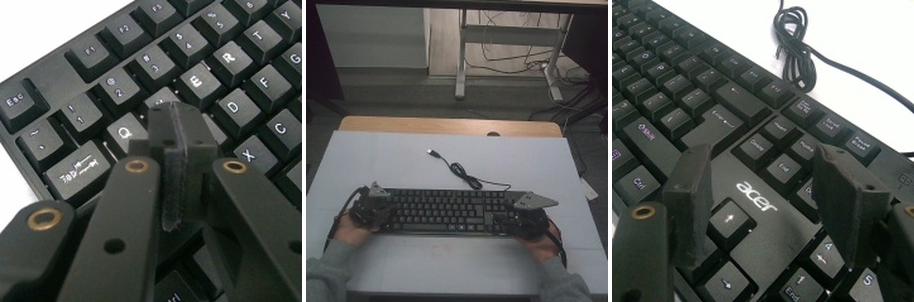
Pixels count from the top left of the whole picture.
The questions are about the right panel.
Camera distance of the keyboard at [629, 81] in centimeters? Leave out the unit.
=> 16.9
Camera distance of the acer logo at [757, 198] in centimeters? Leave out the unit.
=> 13.2
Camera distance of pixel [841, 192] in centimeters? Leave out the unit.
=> 8.0
